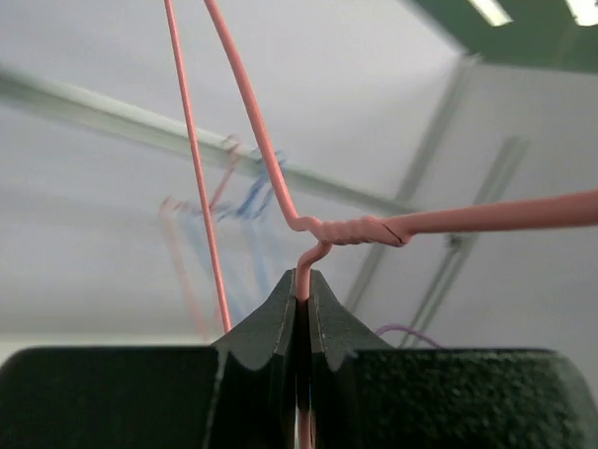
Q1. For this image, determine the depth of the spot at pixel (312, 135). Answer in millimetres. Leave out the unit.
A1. 762

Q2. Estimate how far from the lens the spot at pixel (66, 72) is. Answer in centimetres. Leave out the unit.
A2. 48.9

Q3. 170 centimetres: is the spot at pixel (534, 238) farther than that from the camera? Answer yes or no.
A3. No

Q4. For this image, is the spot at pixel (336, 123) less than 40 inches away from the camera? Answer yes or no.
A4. Yes

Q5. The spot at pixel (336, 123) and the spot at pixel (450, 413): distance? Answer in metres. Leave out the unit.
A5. 0.783

